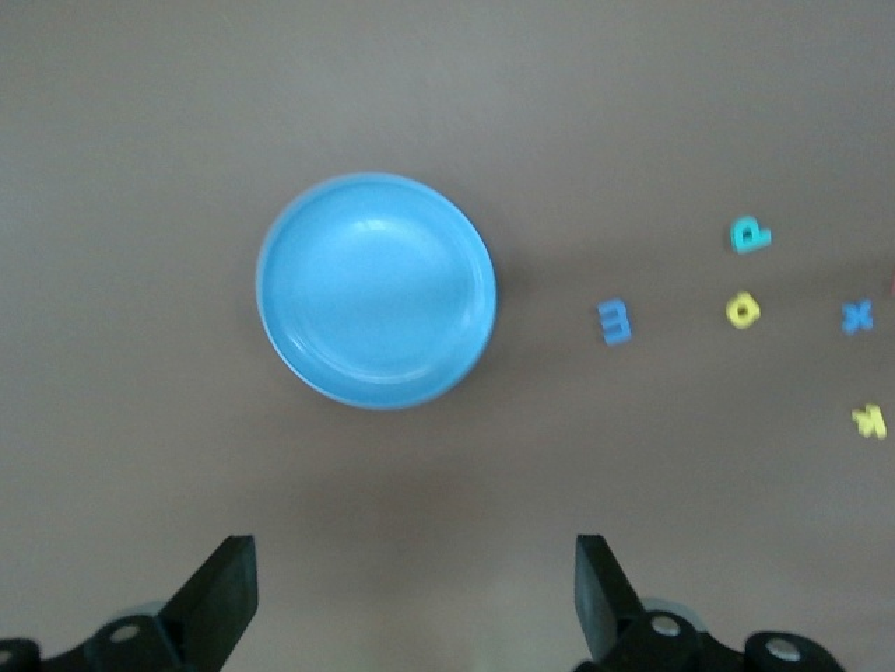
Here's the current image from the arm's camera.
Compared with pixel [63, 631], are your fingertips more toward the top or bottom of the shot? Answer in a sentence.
The fingertips are closer to the top edge than pixel [63, 631].

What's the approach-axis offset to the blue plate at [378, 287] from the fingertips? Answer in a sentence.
That'd be 12.4 inches.

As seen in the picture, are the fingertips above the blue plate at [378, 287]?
No.

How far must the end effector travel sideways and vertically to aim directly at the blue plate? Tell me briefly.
Just 2.1 inches to the left and 3.2 inches up.

